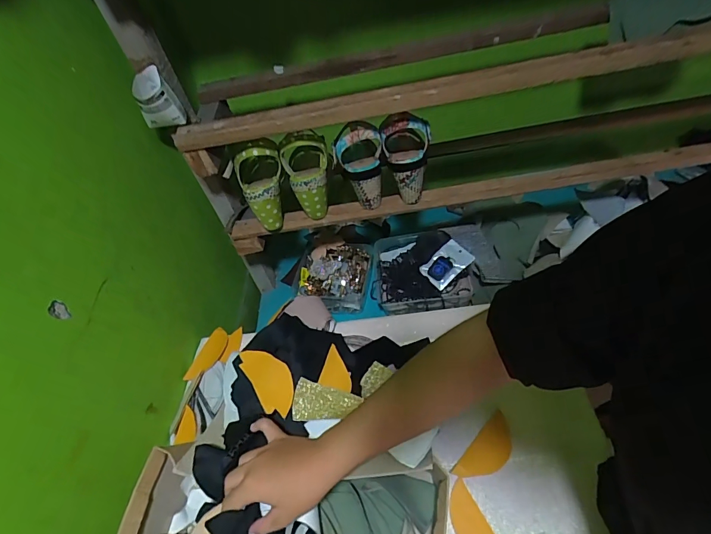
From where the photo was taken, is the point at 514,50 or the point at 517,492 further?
the point at 514,50

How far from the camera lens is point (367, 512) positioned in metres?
0.480

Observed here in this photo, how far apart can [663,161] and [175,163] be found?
2.671ft

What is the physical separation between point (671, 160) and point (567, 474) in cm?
52.3

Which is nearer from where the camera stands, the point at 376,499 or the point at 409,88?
the point at 376,499

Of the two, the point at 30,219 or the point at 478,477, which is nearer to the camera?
the point at 30,219

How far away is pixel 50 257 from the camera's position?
0.433 meters

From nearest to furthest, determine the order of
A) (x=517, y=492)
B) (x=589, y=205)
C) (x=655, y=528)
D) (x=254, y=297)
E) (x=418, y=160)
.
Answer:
(x=655, y=528), (x=517, y=492), (x=418, y=160), (x=589, y=205), (x=254, y=297)

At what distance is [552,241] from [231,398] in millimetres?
714

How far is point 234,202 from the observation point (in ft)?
2.564

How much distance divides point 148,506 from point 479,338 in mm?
422

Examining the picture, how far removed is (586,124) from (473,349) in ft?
2.073

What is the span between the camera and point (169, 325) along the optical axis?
0.652 m

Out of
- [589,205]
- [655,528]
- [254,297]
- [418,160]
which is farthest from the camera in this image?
[254,297]

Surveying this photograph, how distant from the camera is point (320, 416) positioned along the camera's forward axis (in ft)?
1.641

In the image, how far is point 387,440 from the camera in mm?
384

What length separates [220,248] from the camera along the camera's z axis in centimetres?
82.2

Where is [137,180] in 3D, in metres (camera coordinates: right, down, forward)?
(-0.343, -0.136, 0.624)

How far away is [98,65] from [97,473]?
1.654 ft

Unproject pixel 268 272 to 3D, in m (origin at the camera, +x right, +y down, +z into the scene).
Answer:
(-0.204, 0.012, 0.931)

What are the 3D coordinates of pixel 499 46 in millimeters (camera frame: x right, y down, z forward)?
(220, -335, 602)

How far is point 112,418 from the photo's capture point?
48.1cm

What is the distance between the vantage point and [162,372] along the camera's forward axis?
1.988 ft
